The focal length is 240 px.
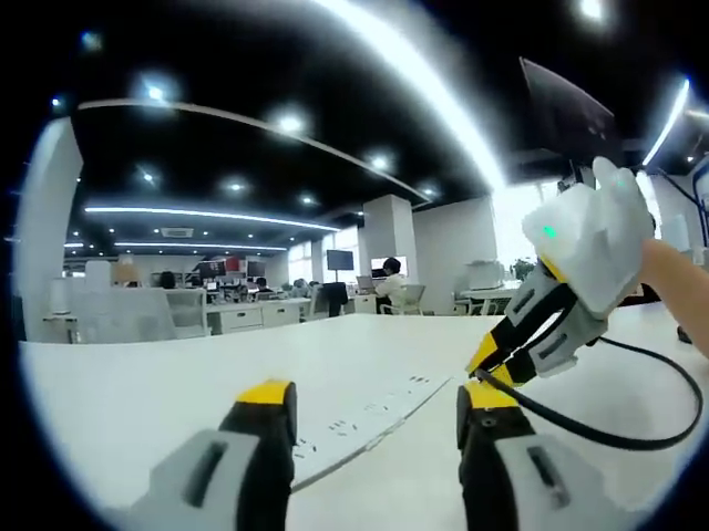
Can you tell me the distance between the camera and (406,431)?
153mm

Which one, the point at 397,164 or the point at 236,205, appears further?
the point at 236,205

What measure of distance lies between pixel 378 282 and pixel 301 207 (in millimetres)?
2628

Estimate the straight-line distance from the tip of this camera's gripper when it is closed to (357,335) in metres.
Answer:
0.424

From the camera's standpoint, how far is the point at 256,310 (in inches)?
71.59

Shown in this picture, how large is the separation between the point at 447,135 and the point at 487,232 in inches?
93.50

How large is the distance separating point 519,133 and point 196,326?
4.257m

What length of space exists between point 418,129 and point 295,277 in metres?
4.943

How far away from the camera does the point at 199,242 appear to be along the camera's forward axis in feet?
15.790

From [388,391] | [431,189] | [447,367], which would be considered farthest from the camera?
[431,189]

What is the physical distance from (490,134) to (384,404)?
348.7 centimetres

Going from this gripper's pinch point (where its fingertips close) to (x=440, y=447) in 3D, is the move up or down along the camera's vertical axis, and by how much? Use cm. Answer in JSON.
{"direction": "down", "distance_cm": 7.2}

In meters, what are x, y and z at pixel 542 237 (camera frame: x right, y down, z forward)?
(0.094, -0.020, 0.104)

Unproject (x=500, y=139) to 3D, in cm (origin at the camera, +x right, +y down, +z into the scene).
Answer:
(184.0, -192.4, 260.2)

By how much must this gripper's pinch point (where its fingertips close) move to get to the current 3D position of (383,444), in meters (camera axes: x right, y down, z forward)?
(0.011, 0.076, 0.015)

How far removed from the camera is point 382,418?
0.173m

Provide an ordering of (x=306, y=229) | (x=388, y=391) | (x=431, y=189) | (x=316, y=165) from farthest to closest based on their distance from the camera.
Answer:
(x=306, y=229)
(x=431, y=189)
(x=316, y=165)
(x=388, y=391)

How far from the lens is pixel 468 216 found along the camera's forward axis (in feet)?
15.284

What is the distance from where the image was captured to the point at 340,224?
608.1 centimetres

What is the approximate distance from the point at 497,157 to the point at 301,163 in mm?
3146

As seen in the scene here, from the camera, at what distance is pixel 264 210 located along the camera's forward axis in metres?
4.711

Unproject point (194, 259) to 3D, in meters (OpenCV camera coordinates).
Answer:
(-5.120, -0.400, 5.296)

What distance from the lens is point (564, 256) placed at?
0.289 ft

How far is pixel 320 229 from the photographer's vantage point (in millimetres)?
6020

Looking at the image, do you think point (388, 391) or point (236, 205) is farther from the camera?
point (236, 205)

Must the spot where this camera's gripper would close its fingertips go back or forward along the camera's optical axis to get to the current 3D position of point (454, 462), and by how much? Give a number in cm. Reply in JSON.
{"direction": "back", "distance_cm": 1.8}
